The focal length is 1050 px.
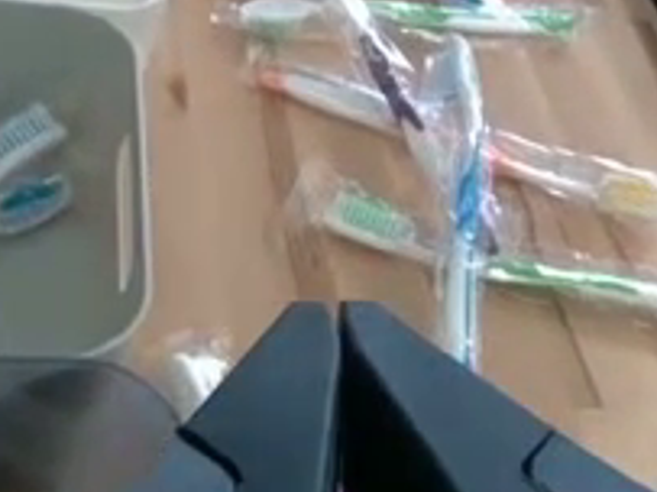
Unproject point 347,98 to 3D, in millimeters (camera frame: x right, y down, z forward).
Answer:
(7, -65, 463)

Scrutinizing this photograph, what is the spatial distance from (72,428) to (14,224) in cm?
11.0

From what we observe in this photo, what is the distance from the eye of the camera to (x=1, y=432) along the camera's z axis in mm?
270

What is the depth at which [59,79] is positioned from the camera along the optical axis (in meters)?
0.353

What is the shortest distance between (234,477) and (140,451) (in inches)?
8.01

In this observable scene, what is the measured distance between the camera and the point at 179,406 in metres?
0.345

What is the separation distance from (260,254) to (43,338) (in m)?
0.092

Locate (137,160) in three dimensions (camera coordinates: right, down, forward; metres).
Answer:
(-0.056, -0.025, 0.305)

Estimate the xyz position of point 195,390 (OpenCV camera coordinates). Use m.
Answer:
(-0.044, 0.046, 0.346)

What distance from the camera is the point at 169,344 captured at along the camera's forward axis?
1.191 ft

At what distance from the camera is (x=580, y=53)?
54.3 centimetres

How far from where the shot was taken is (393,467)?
0.086 meters

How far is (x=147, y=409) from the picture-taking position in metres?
0.260

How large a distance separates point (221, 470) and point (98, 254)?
1.006 ft

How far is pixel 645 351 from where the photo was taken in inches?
16.68

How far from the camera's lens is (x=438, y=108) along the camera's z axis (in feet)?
1.519
